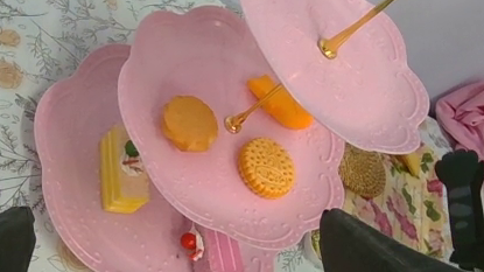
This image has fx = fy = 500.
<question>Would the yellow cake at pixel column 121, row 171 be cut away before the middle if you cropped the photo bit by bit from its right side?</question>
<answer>no</answer>
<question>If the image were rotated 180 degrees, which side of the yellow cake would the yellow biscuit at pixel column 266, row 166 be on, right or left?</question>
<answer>left</answer>
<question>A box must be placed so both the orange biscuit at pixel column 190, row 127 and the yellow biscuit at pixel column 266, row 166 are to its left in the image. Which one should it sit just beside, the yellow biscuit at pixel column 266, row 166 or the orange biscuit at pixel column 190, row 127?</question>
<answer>the yellow biscuit</answer>
